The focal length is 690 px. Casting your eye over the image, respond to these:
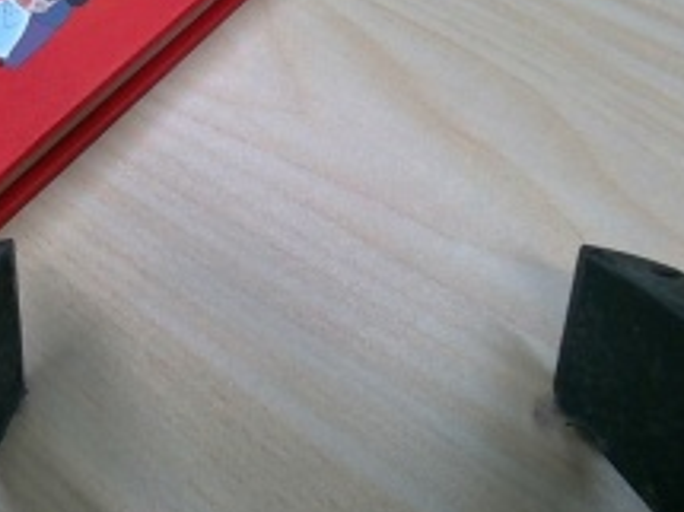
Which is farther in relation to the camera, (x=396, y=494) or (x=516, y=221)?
(x=516, y=221)

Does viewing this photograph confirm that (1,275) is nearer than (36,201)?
Yes

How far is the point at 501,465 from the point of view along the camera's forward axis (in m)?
0.102

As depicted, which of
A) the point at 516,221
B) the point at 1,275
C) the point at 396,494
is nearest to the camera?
the point at 1,275

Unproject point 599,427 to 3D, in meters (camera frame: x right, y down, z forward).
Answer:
(0.031, 0.021, 0.093)

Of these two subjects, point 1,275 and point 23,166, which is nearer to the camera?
point 1,275

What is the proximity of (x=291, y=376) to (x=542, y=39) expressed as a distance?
0.086 metres

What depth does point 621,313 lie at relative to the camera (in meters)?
0.083

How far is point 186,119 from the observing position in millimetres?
121

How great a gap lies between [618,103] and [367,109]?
4.7 centimetres

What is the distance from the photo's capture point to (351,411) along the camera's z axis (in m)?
0.101

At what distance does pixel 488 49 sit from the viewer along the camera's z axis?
0.456ft

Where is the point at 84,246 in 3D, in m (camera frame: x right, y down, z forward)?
(-0.041, -0.001, 0.106)

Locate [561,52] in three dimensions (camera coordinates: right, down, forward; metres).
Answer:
(0.042, -0.040, 0.141)

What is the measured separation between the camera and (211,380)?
0.328 ft

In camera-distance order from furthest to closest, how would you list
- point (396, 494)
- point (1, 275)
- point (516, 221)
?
point (516, 221)
point (396, 494)
point (1, 275)

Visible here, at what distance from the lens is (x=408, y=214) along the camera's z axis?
119mm

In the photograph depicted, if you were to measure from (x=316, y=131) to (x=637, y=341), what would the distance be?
0.210 feet

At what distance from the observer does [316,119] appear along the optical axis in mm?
125

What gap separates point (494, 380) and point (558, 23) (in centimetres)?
7.7

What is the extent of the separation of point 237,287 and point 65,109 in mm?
40

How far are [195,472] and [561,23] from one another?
111mm

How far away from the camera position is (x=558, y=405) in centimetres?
10.7
